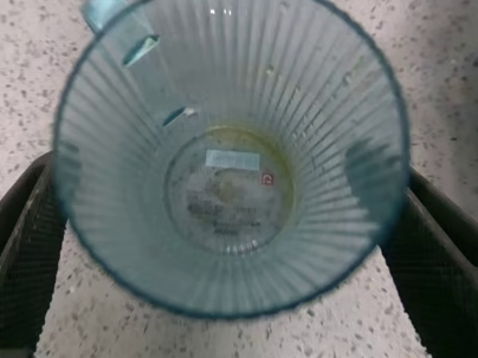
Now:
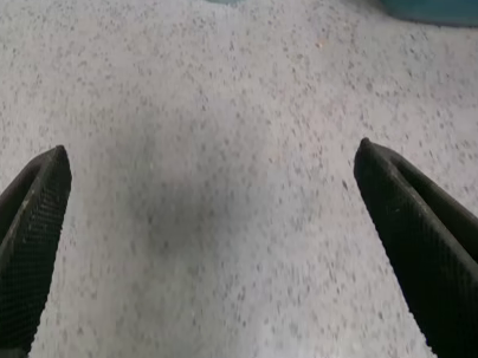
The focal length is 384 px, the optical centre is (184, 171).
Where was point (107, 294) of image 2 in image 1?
out of view
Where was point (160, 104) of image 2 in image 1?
out of view
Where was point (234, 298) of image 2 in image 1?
out of view
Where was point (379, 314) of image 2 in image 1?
out of view
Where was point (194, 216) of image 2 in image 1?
out of view
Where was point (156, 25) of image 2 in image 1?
[96, 303]
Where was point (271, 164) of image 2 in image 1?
out of view
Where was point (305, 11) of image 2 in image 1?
[383, 289]
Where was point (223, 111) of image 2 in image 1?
out of view
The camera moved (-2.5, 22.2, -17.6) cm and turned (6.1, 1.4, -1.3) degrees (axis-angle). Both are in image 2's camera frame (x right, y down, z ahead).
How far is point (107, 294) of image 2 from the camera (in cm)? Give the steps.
Same point in image 1: out of view, so can't triangulate
Depth by eye: about 29.1 cm
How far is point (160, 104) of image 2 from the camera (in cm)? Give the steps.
Same point in image 1: out of view, so can't triangulate
Depth by eye: about 33.3 cm
